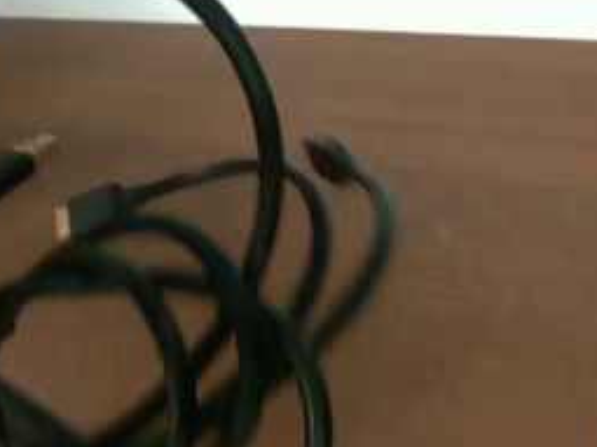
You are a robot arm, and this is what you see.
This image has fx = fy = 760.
the spot at (443, 389)/the spot at (392, 176) farther from lens ... spot at (392, 176)
the spot at (539, 317) distance to camera (millimetres) ... 416
the spot at (499, 384) vs the spot at (394, 260) nearer ... spot at (499, 384)
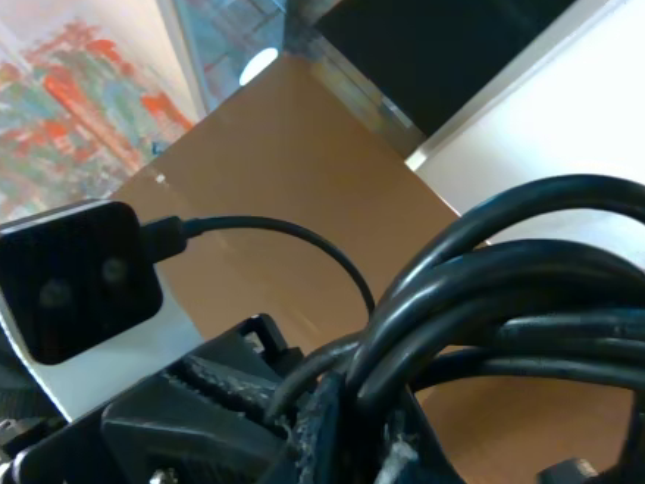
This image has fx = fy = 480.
the spot at (3, 214)/the spot at (541, 322) farther from lens ... spot at (3, 214)
the spot at (363, 215) distance to camera (millimetres) ... 1066
the spot at (323, 124) vs the spot at (172, 383) nearer ... spot at (172, 383)
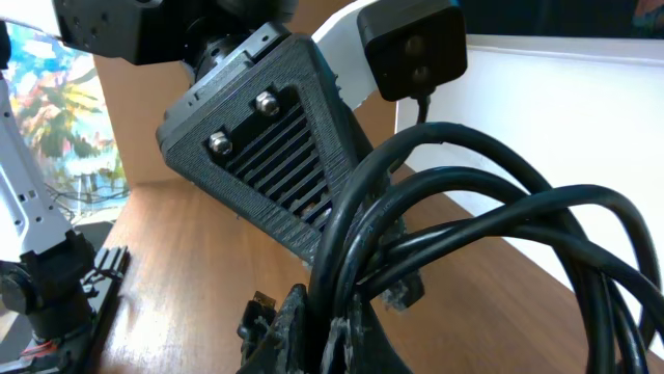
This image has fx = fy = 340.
the spot at (115, 195)/the spot at (55, 324) farther from lens ... spot at (115, 195)
the spot at (590, 127) distance to camera (millimetres) ... 513
the spot at (603, 220) vs the spot at (78, 353) nearer ... spot at (78, 353)
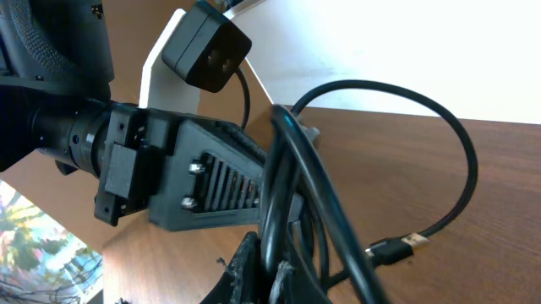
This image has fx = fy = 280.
the spot at (499, 284)/the spot at (193, 208) farther from lens ... spot at (499, 284)
the spot at (183, 260) distance to camera (millimetres) ... 638
the spot at (179, 109) vs the spot at (473, 100) nearer ... spot at (179, 109)
